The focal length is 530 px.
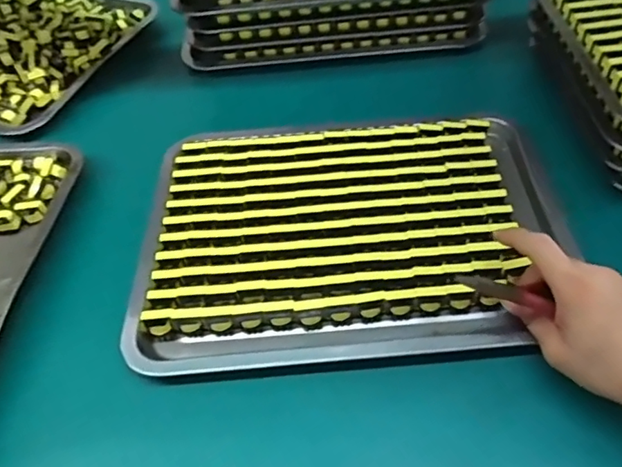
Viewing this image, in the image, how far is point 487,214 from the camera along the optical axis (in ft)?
1.544

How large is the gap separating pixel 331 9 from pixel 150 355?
0.451m

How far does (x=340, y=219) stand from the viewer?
48.7cm

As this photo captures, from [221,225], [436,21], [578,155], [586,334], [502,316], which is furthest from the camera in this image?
[436,21]

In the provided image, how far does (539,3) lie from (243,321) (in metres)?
0.471

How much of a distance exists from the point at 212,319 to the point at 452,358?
0.629 ft

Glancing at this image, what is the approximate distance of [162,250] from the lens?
18.87 inches

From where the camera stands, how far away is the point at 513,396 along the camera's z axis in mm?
382

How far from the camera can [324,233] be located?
0.477 meters

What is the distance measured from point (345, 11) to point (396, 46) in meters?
0.083

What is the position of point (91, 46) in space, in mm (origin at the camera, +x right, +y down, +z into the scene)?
(-274, -234, 690)

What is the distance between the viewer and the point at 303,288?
0.445 metres

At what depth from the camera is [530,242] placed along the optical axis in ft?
1.194

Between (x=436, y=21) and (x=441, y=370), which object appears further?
(x=436, y=21)

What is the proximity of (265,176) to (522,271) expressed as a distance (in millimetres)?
259

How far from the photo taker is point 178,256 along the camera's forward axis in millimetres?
475

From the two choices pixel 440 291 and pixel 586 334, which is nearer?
pixel 586 334

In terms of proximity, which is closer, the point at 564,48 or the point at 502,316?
the point at 502,316

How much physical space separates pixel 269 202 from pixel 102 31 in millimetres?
387

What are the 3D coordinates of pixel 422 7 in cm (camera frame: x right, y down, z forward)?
(13.7, -27.7, 64.6)

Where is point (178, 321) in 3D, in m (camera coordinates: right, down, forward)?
(-0.107, 0.071, 0.439)

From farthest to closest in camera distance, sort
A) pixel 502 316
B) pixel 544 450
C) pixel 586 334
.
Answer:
pixel 502 316 → pixel 544 450 → pixel 586 334

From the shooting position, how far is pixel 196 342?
443mm
